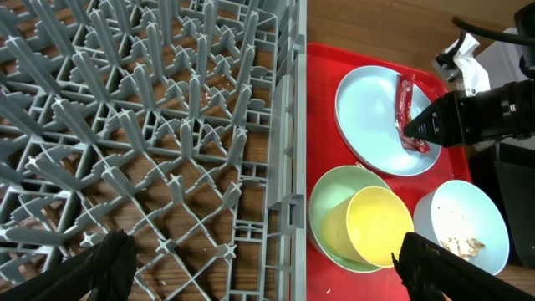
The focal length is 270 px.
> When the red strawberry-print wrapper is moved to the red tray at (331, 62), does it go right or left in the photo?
Left
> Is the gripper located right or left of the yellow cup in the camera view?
Left
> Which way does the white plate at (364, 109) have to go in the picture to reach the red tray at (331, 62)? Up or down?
Up
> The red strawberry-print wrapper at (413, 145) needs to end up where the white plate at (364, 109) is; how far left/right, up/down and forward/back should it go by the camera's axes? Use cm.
Left: 7.2 centimetres / up: 5.6 centimetres / forward: 0.8 centimetres
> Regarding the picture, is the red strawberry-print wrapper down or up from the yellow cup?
Up
